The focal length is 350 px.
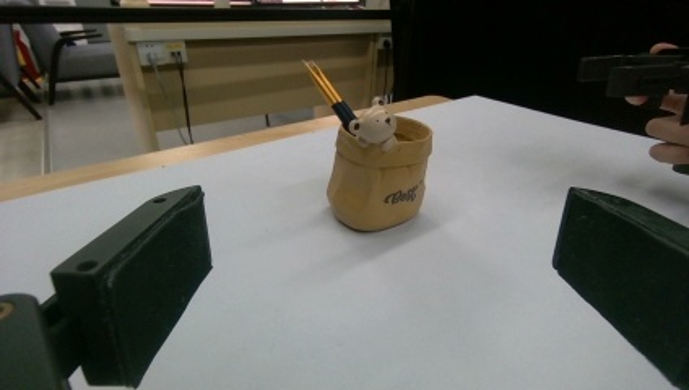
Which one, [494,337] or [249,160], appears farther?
[249,160]

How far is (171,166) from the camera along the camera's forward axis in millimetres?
391

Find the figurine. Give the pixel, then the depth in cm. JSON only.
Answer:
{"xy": [374, 124], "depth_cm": 24.3}

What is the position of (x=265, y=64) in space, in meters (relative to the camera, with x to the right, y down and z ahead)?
(-0.362, -0.601, 1.614)

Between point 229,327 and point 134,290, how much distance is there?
0.16m

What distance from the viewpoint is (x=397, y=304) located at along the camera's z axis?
0.23 meters

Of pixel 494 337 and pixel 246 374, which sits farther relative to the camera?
pixel 494 337

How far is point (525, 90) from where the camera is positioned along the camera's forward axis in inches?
41.20

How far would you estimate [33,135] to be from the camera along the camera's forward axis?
2.31 metres

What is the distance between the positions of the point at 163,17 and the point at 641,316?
1.22 meters

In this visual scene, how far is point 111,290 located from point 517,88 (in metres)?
1.21

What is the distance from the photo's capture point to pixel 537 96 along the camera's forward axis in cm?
101.9

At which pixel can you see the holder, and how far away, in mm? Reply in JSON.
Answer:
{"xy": [377, 179], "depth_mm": 269}

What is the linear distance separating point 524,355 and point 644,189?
11.96 inches

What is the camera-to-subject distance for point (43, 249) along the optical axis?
0.26m

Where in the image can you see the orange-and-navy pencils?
[327,90]

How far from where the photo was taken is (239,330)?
206 mm

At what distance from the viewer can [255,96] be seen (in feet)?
5.46

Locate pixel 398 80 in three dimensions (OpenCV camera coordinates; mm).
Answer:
(245, -518, 1592)

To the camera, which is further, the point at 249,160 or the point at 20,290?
the point at 249,160
